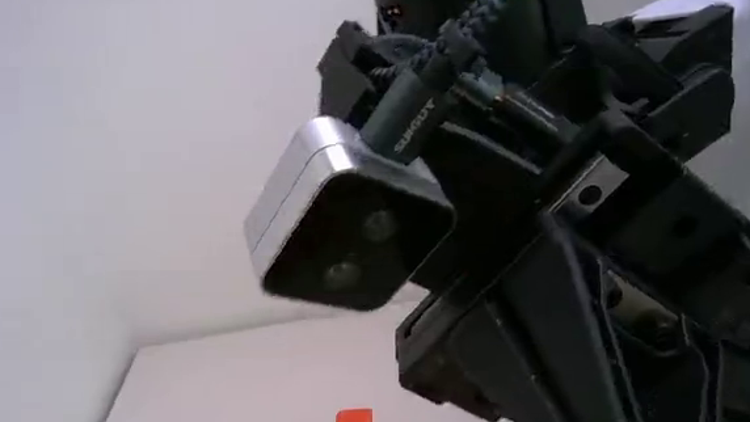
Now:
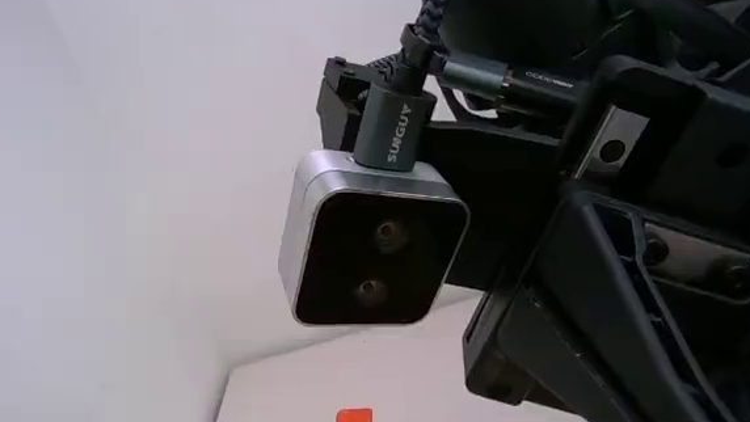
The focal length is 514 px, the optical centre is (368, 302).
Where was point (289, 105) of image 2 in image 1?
[230, 83]
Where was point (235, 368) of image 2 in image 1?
[141, 349]
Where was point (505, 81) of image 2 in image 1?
moved
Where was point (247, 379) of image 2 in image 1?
[153, 360]
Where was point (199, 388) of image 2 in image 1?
[100, 365]
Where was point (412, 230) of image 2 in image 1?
moved
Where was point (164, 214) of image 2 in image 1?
[81, 176]
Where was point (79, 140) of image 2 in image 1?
out of view
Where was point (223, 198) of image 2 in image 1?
[149, 169]
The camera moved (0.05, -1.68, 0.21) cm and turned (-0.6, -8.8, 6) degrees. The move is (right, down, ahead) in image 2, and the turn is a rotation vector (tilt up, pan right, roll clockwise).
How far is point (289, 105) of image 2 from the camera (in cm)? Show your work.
In image 1: (230, 83)
Lens distortion: small
Without the rotation = (230, 83) rotated by (0.6, 8.8, -6) degrees = (290, 95)
Disparity in y = 95 - 105 = -10 px
Pixels from centre = 95 - 302 = -207 px
Depth = (focal length * move down - pixels from centre * move ahead) / disparity = (514 * (-1.68) - (-207) * 0.21) / (-10) = (-863.52 - (-43.47)) / (-10) = -820.05 / (-10) = 82.0 cm
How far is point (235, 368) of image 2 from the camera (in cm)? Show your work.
In image 1: (141, 349)
Lens distortion: small
Without the rotation = (141, 349) rotated by (0.6, 8.8, -6) degrees = (235, 359)
Disparity in y = 359 - 368 = -9 px, too small to triangulate
Depth by eye ~ 99.8 cm
